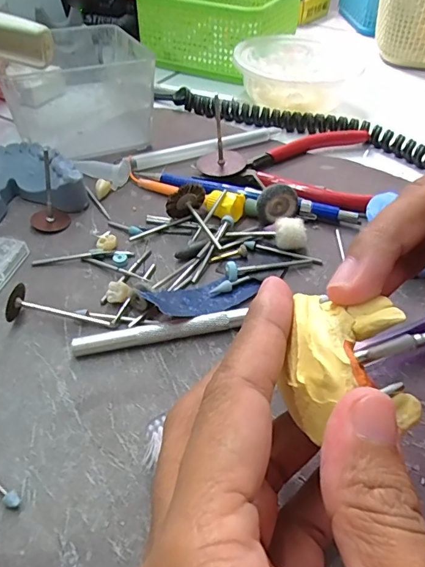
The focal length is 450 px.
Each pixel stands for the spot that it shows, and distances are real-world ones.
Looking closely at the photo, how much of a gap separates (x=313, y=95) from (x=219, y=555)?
13.86 inches

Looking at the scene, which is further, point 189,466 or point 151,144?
point 151,144

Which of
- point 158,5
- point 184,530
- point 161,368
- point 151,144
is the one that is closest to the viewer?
point 184,530

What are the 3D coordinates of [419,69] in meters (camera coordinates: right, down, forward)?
(0.210, -0.217, 0.440)

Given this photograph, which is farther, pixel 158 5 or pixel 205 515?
pixel 158 5

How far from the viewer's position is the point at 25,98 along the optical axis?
13.01 inches

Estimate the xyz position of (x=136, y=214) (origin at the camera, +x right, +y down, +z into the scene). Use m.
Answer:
(-0.045, -0.041, 0.264)

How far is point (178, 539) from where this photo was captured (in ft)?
0.27

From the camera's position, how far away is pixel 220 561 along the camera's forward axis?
0.258ft

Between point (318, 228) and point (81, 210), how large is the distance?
139mm

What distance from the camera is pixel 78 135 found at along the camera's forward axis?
0.32 meters

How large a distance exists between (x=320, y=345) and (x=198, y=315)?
0.293 feet

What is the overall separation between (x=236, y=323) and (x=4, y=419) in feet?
0.32

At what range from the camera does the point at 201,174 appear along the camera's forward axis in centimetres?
28.0

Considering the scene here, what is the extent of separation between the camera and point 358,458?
0.10 metres

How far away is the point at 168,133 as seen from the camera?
1.110 ft

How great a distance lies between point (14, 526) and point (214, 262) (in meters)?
0.14

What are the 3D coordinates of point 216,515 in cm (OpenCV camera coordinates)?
(0.1, 4.3, 8.5)

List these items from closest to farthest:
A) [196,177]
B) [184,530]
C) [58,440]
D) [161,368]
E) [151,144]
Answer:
[184,530] → [58,440] → [161,368] → [196,177] → [151,144]

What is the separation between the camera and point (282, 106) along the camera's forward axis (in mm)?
343

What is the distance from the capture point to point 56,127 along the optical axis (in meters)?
0.33

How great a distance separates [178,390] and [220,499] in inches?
3.80

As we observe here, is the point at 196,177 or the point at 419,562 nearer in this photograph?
the point at 419,562
